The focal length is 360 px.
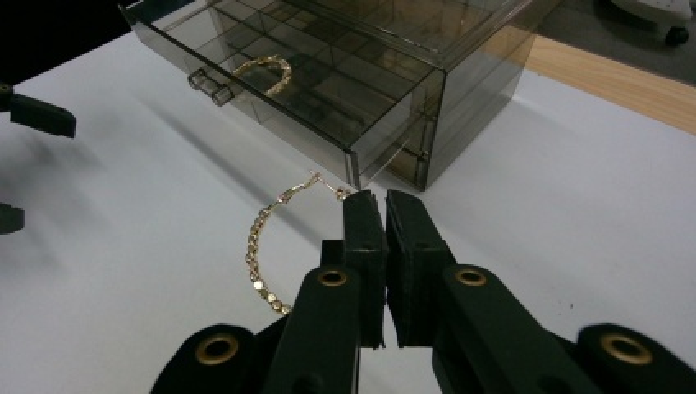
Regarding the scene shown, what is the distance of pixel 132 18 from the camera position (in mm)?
251

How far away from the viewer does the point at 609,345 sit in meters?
0.06

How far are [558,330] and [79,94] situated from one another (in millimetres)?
455

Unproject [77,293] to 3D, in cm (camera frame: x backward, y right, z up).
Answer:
(-23.0, -17.5, -6.2)

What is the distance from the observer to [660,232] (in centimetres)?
23.2

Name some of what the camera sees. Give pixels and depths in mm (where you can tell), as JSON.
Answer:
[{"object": "gold hoop earring", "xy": [266, 247]}, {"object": "smoky drawer box", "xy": [345, 74], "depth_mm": 236}]

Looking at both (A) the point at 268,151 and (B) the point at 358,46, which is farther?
(A) the point at 268,151

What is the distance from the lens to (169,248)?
0.806 feet

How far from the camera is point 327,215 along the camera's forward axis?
254 mm

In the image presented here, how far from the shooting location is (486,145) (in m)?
0.28

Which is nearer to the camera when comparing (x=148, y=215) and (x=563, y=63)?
(x=148, y=215)

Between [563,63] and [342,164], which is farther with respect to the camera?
[563,63]

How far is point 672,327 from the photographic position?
7.79 inches

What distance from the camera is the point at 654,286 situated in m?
0.21

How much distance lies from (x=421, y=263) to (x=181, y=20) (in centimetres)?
30.7

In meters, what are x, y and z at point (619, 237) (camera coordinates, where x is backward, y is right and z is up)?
(-0.232, 0.179, -0.026)

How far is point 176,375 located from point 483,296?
53 millimetres

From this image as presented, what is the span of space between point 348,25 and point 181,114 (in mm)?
194
